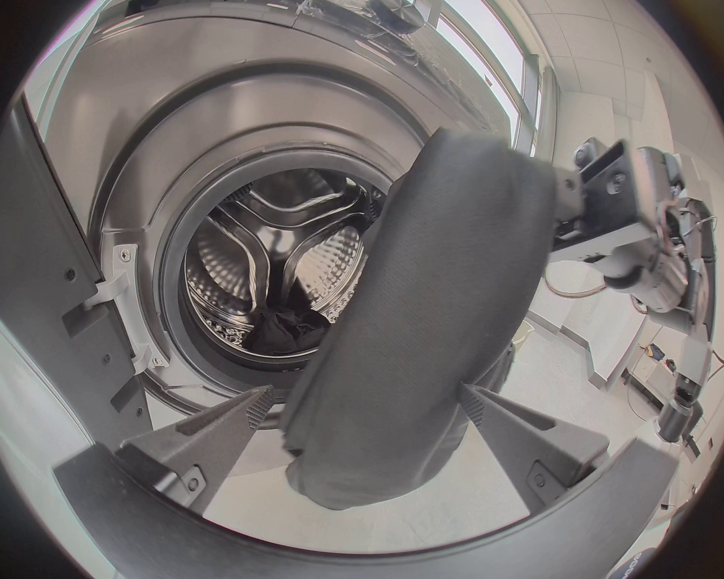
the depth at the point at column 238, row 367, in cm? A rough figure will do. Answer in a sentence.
The point at column 238, row 367 appears at a camera distance of 23 cm.
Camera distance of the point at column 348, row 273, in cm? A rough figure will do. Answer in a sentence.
The z-distance from the camera to the point at column 348, row 273 is 59 cm.
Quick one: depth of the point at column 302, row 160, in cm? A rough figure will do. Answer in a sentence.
The depth of the point at column 302, row 160 is 14 cm.
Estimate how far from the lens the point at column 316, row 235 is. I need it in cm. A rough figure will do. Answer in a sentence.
The camera depth at the point at column 316, row 235 is 46 cm.
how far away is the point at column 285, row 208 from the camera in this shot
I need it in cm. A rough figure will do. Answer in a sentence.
From where the picture was taken, the point at column 285, row 208 is about 40 cm away.
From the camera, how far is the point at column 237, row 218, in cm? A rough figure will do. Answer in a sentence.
In camera coordinates, the point at column 237, row 218 has a depth of 35 cm.
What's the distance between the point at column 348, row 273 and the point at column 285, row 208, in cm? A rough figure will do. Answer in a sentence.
Taking depth into account, the point at column 348, row 273 and the point at column 285, row 208 are 27 cm apart.
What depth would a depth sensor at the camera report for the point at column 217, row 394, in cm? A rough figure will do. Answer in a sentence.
The distance from the camera to the point at column 217, row 394 is 19 cm.
